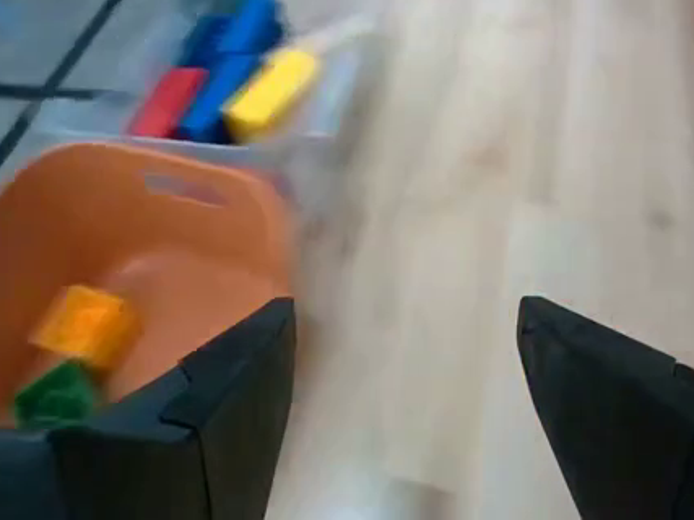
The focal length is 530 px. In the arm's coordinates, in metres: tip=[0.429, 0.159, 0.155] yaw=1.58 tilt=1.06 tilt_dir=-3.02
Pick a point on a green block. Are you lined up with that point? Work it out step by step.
Green block: pixel (57, 398)
Spot straight below the gripper: (449, 493)
Gap right in the image ≈ -0.169 m
Gap up in the image ≈ 0.037 m
Image right, in the arm's axes = (cos(yaw), sin(yaw)) = (cos(1.58), sin(1.58)) = (-0.009, 1.000)
Image up, in the arm's axes = (-sin(yaw), cos(yaw)) = (-1.000, -0.009)
Move = gap right × image right + gap up × image up = -0.169 × (-0.009, 1.000) + 0.037 × (-1.000, -0.009) = (-0.035, -0.169) m
Target = tip + move = (0.429, 0.159) + (-0.035, -0.169) = (0.394, -0.010) m
Length of the move = √((-0.035)² + (-0.169)²) = 0.173 m
Lined up (within 0.02 m)? 0.173 ≥ 0.02, so no
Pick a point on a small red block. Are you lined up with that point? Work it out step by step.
Small red block: pixel (166, 104)
Spot straight below the gripper: (449, 493)
Gap right in the image ≈ -0.145 m
Gap up in the image ≈ 0.209 m
Image right, in the arm's axes = (cos(yaw), sin(yaw)) = (cos(1.58), sin(1.58)) = (-0.009, 1.000)
Image up, in the arm's axes = (-sin(yaw), cos(yaw)) = (-1.000, -0.009)
Move = gap right × image right + gap up × image up = -0.145 × (-0.009, 1.000) + 0.209 × (-1.000, -0.009) = (-0.208, -0.147) m
Target = tip + move = (0.429, 0.159) + (-0.208, -0.147) = (0.221, 0.012) m
Length of the move = √((-0.208)² + (-0.147)²) = 0.255 m
Lined up (within 0.02 m)? 0.255 ≥ 0.02, so no
